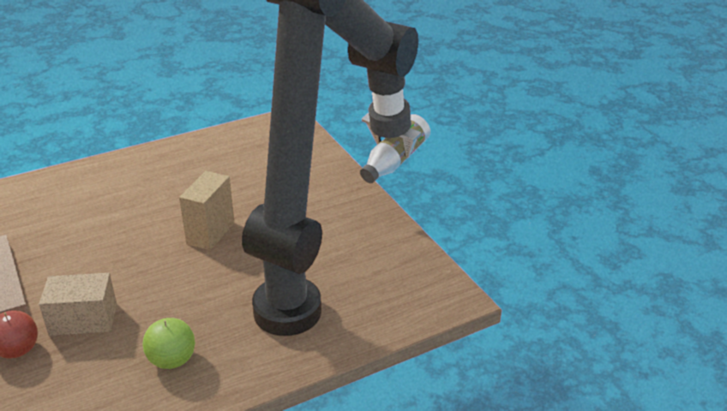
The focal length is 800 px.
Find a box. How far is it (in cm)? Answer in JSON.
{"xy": [78, 304], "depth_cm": 110.5}
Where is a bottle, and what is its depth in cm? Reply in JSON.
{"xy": [392, 152], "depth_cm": 131.6}
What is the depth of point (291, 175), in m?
1.02
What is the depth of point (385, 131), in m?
1.28
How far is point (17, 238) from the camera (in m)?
1.31
